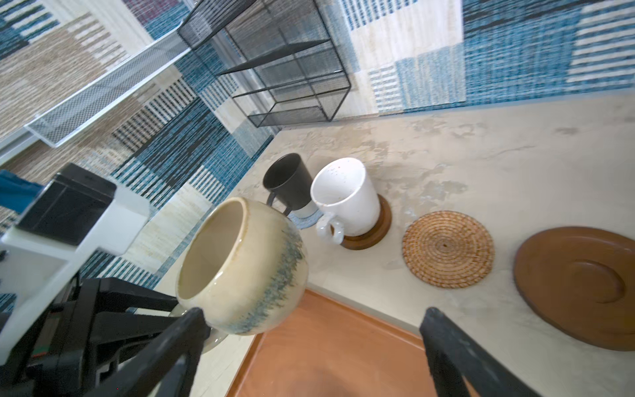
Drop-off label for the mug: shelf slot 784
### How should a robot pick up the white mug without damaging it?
Gently, by the handle or sides

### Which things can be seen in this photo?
There is a cream cup with a blue-grey pattern, a white mug, a dark mug, a round woven mat, brown round pieces, an orange-brown tray, a black wire rack and parts of a gripper.

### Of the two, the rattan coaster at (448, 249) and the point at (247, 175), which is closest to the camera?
the rattan coaster at (448, 249)

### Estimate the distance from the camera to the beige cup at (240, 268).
approximately 14.9 centimetres

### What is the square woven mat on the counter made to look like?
The woven mat on the counter is round, not square.

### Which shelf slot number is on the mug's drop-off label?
The label gives shelf slot 784.

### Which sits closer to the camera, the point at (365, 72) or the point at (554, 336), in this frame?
the point at (554, 336)

